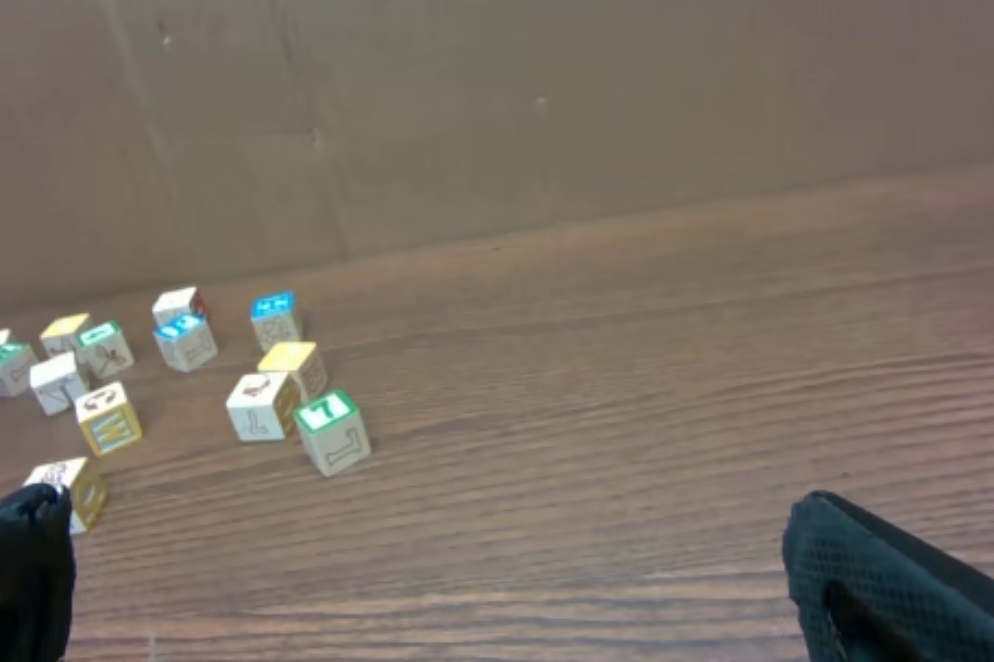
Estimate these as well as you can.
Q1. Looking at the fingertips, which is closer: the teal-sided cube at (328,419) or the pale wooden cube at (110,423)? Answer in a sentence.
A1. Of the teal-sided cube at (328,419) and the pale wooden cube at (110,423), the one with less distance to the fingertips is the teal-sided cube.

